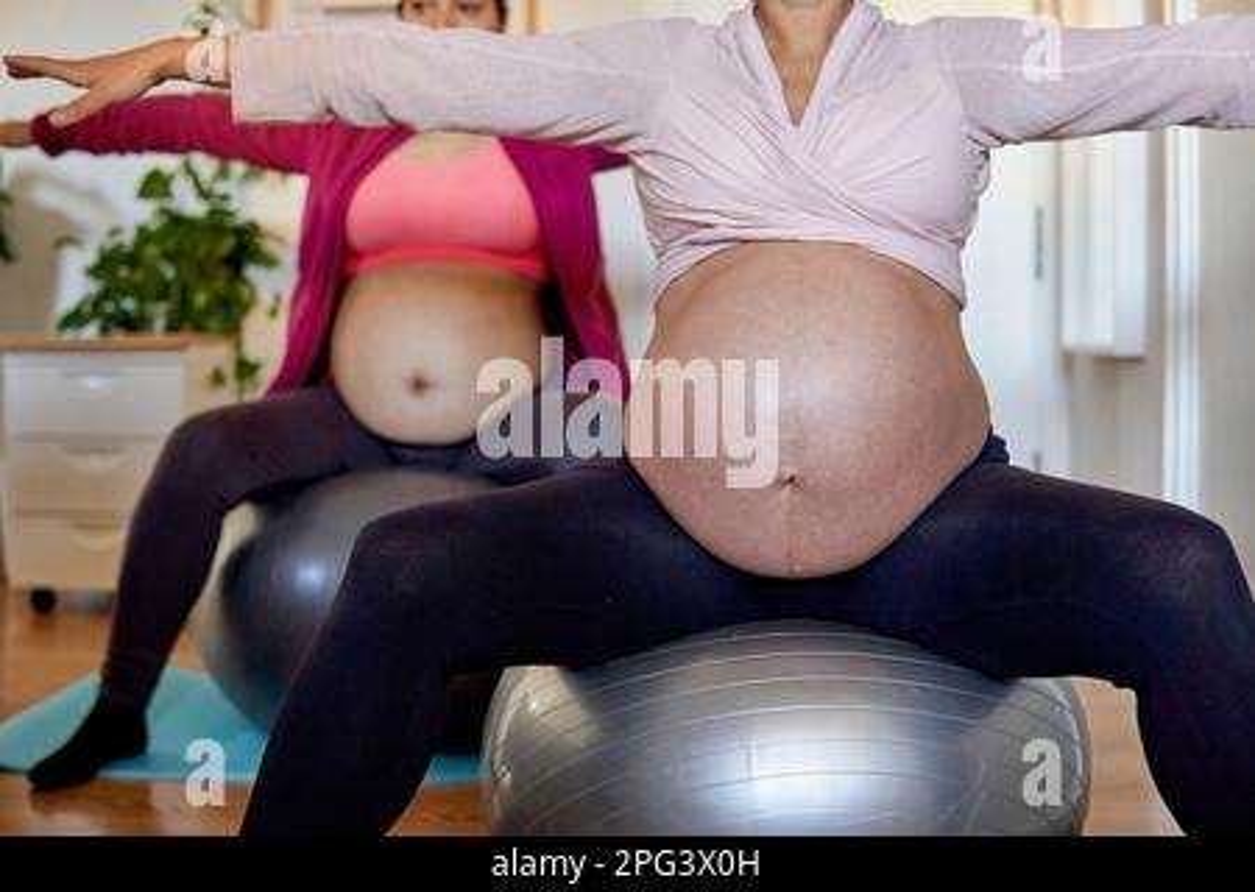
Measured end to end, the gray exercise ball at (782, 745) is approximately 57 cm.
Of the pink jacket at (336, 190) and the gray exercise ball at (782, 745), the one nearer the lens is the gray exercise ball.
